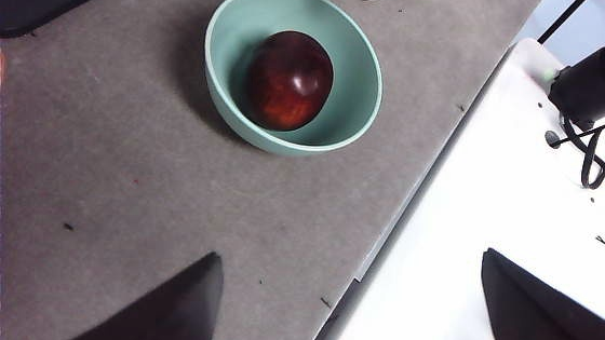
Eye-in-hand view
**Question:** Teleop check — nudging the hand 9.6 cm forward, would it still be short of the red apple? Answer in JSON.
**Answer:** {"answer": true}

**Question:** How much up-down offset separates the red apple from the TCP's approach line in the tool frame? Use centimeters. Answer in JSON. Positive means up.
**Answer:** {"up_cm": 0.8}

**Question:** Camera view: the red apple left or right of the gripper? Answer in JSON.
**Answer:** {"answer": "left"}

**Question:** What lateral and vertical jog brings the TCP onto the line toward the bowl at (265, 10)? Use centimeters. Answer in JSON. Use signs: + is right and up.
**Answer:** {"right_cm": -6.3, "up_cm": 4.0}

